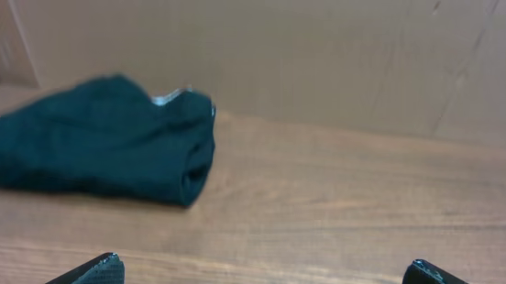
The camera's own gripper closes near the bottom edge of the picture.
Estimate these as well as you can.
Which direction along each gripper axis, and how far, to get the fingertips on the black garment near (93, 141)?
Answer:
21.6 centimeters left; 6.4 centimeters down; 27.5 centimeters forward
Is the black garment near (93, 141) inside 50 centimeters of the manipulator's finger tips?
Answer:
yes
